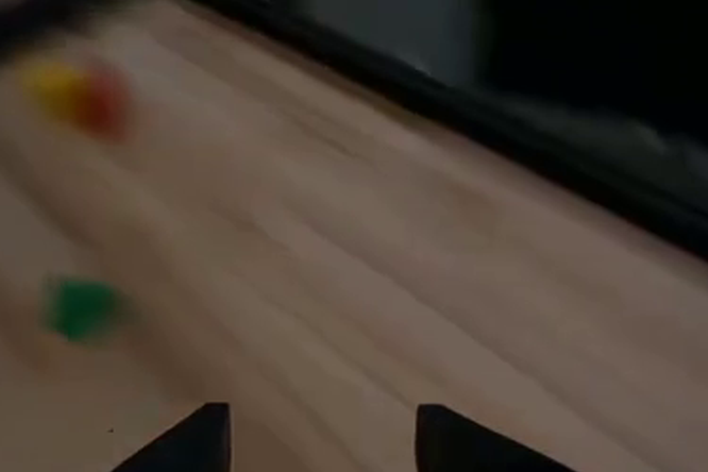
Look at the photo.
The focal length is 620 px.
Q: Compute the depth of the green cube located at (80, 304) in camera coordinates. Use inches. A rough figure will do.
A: 14 inches
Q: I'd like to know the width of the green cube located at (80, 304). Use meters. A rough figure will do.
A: 0.04 meters
